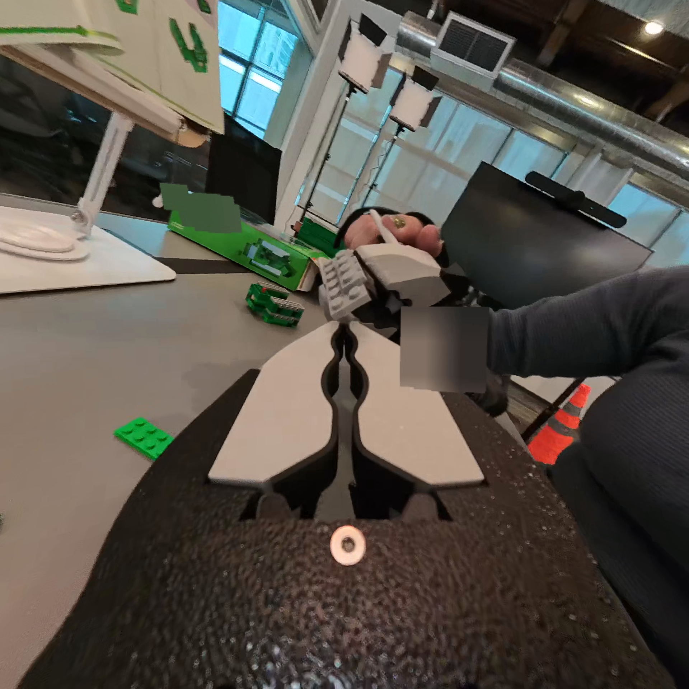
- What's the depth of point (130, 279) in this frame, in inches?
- 12.3 in
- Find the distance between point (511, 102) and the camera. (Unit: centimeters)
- 308.1 cm
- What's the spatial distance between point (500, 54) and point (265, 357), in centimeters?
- 398.7 cm
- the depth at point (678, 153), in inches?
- 106.8 in
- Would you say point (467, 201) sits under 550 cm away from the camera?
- yep
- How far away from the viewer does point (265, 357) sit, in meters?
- 0.312 m
